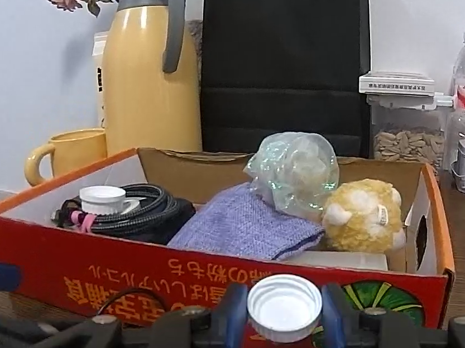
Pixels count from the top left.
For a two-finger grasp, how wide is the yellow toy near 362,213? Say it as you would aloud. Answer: Two inches.
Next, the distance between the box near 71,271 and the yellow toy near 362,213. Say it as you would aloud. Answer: Eight inches.
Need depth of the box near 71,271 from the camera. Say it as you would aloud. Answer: Ten inches.
